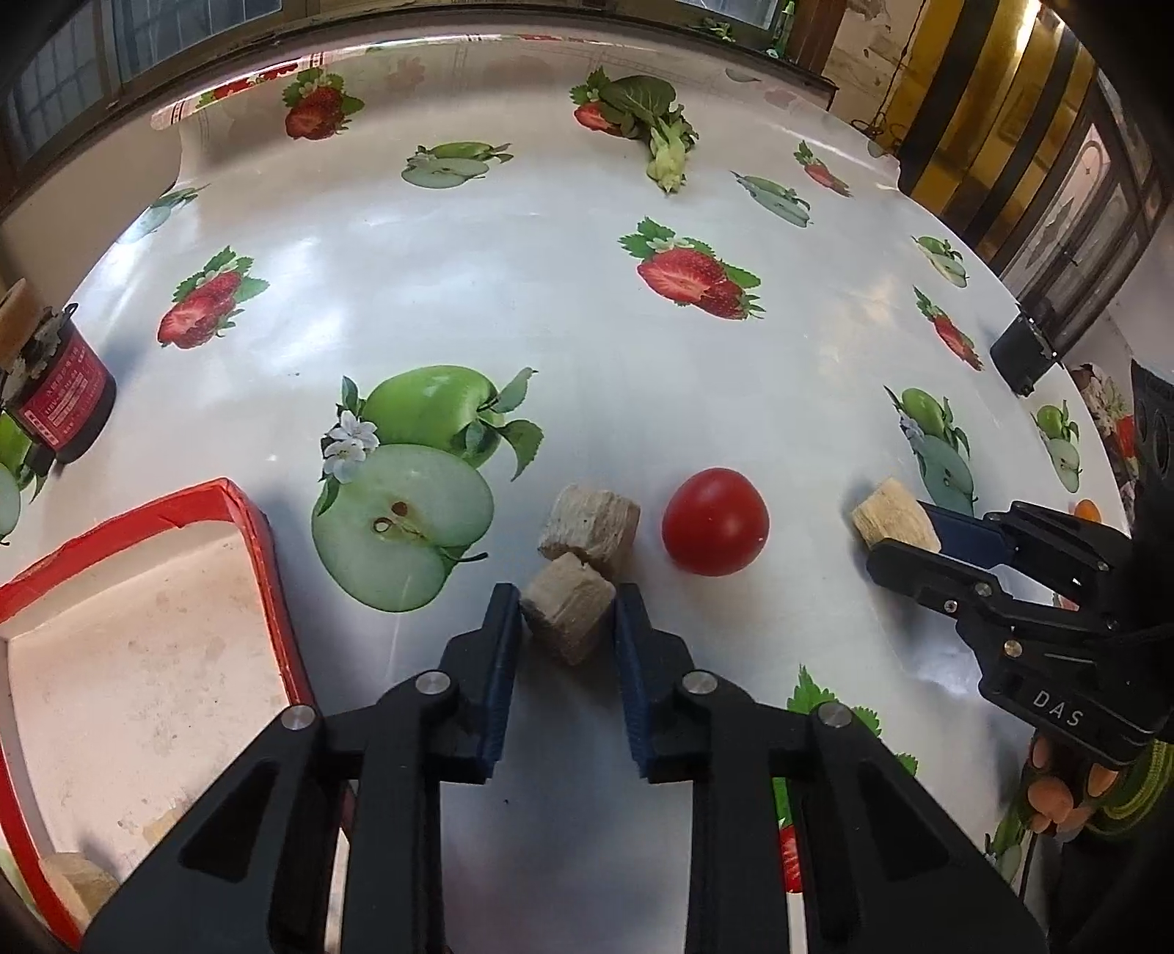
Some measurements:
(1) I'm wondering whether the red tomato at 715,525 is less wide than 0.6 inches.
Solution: No
